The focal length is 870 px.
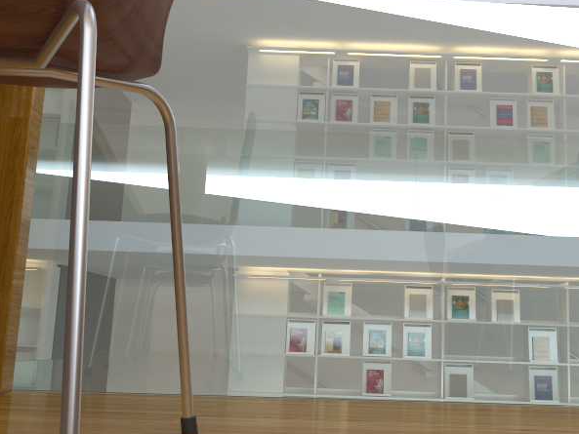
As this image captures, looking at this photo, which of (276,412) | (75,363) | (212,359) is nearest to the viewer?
(75,363)

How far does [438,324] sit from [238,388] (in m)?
0.38

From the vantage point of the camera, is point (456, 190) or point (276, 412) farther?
point (456, 190)

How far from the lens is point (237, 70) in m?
1.64

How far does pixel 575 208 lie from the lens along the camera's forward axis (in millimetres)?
1606

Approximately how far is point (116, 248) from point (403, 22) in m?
0.69

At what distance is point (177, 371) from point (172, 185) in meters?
0.69

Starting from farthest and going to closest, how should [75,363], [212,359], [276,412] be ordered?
[212,359]
[276,412]
[75,363]

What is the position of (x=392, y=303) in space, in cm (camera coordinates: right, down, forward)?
(19, 16, 158)

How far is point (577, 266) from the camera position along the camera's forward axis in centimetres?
159

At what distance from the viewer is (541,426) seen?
1.16 m

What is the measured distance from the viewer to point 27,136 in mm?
1494

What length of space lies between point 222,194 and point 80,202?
1.00 m

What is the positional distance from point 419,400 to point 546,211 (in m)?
0.42

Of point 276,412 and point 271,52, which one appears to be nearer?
point 276,412

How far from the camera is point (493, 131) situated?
64.0 inches

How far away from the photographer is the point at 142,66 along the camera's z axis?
0.90m

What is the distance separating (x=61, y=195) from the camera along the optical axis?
63.0 inches

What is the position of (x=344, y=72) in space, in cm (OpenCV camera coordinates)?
(10, -28, 164)

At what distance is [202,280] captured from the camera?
1.58 meters

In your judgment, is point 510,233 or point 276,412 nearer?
point 276,412

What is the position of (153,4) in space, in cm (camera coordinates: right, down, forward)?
(-13, -21, 84)

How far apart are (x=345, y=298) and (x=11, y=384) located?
58 cm
